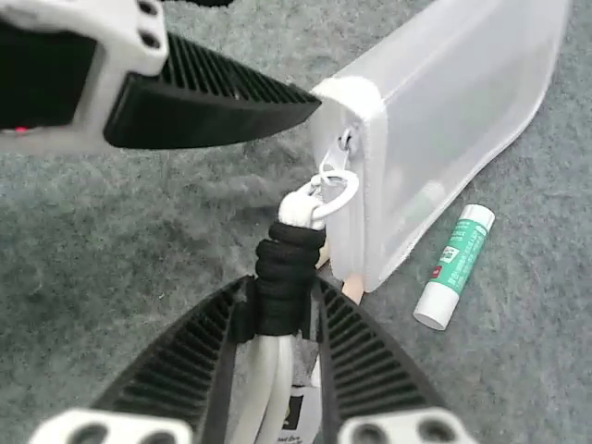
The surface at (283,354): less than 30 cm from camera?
Yes.
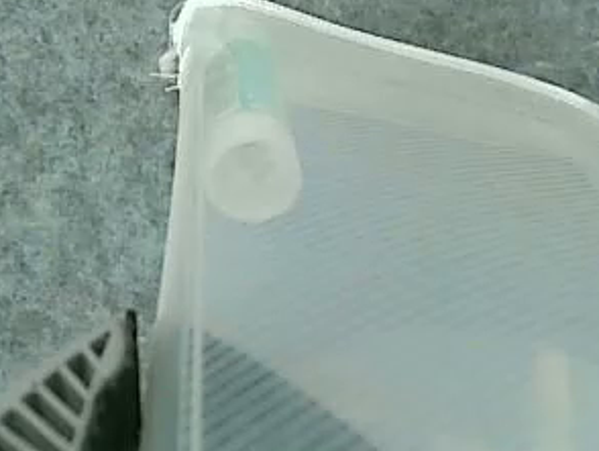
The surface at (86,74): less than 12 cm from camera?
No.
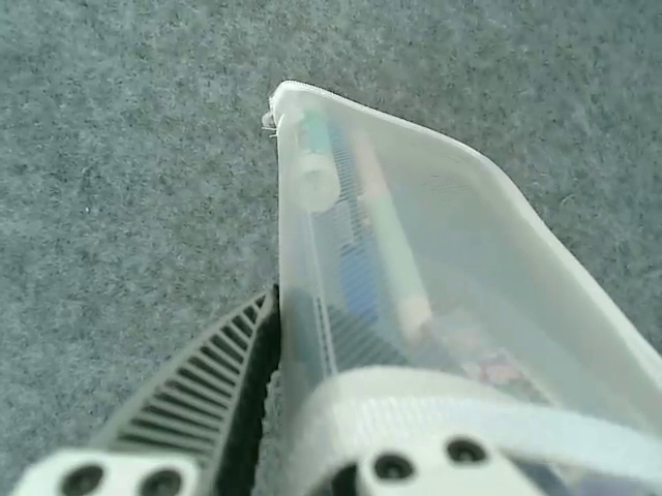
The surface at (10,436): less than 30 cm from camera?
Yes.
